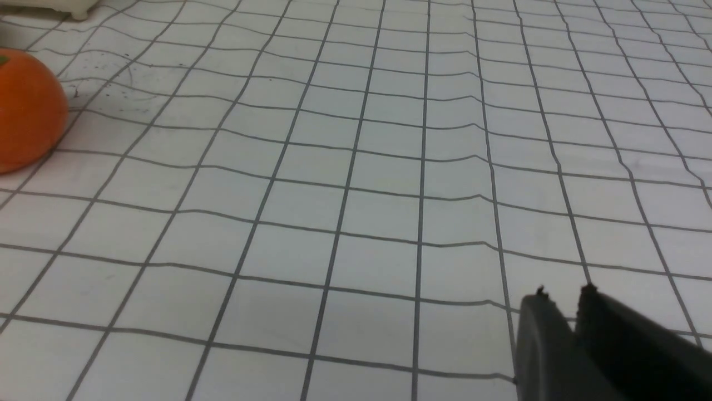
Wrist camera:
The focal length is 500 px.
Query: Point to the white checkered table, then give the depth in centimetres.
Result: (356, 166), 34 centimetres
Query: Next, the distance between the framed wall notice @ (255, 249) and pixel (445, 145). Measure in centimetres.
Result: not in view
